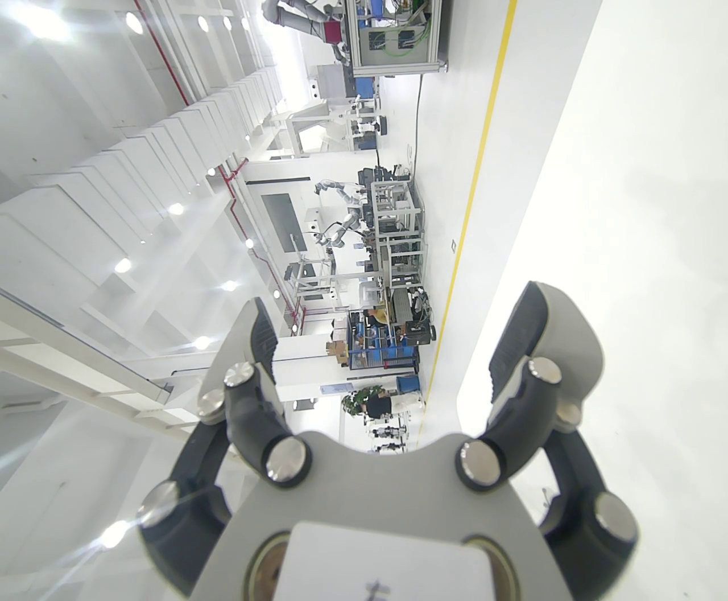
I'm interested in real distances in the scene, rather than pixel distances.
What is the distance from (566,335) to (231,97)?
640.8cm

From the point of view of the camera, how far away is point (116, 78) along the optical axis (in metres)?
3.421

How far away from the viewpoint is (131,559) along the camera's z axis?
373.9cm

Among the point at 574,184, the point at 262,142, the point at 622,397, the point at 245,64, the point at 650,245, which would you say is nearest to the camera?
the point at 650,245

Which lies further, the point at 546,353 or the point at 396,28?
the point at 396,28

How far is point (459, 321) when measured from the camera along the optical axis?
112.09 inches

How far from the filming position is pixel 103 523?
3.750 metres

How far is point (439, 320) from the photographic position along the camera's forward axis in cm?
368.8

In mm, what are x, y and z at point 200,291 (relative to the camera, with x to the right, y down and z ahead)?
(-3856, 220, 5252)

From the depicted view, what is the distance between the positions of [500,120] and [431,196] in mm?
1873

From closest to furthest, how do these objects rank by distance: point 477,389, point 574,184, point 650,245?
1. point 650,245
2. point 574,184
3. point 477,389

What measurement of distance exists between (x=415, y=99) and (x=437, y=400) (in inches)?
185.57

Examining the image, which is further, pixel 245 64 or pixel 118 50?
pixel 245 64

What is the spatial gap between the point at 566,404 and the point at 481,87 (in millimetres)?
2382

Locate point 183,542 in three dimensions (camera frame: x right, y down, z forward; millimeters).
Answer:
(-43, 55, 53)

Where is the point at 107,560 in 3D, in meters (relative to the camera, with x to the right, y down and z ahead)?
(-3.948, 3.968, 3.496)

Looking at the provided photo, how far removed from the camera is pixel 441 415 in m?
4.057

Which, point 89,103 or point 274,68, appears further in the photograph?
point 274,68

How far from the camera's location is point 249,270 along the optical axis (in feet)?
21.085

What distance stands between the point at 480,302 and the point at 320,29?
300.2 centimetres

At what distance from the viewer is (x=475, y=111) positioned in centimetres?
197.0

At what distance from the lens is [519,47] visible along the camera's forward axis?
139.1 centimetres

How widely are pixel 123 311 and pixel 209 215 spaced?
83.70 inches
